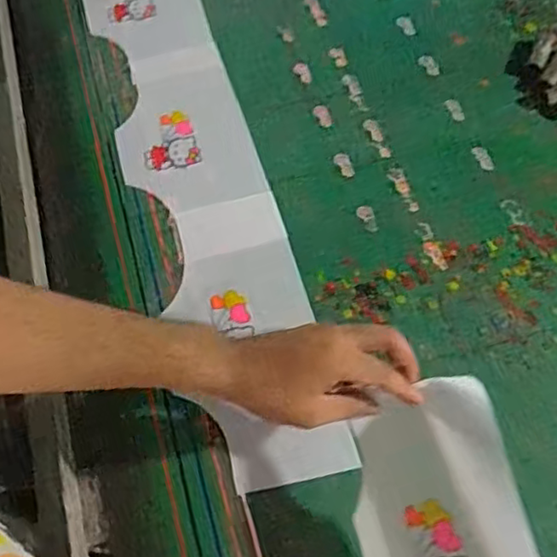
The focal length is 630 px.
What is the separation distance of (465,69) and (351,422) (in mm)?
511

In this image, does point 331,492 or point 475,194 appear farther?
point 475,194

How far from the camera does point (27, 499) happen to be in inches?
20.62

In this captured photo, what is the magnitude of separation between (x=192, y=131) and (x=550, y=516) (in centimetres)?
54.5

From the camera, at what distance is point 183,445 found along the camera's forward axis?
22.78 inches

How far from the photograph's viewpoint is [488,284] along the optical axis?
2.190 feet

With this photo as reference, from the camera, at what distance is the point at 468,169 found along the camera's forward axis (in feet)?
2.447

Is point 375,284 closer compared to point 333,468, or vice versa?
point 333,468

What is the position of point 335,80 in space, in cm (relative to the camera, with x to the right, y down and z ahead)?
(6.9, -24.6, 79.8)

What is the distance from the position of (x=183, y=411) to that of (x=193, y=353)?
15.9 centimetres

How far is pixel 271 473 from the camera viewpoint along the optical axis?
22.41 inches

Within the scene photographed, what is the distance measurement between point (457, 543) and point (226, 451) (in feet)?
0.680

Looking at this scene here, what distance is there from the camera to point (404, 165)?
74.5 centimetres

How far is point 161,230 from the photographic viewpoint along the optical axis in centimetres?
69.8

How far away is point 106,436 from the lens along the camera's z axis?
0.581m

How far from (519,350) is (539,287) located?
0.078 metres

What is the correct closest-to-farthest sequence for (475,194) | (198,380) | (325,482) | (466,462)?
1. (198,380)
2. (466,462)
3. (325,482)
4. (475,194)

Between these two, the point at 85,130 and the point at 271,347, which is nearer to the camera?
the point at 271,347

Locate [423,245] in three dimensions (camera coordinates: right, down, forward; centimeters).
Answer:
(15.2, -3.4, 68.5)

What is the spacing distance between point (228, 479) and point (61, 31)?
64.9 cm

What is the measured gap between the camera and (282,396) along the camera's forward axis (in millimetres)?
469

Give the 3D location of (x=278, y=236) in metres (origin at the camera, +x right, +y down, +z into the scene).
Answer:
(-0.001, -0.045, 0.683)

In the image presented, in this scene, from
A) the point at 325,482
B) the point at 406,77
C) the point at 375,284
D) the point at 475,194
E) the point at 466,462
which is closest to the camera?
the point at 466,462
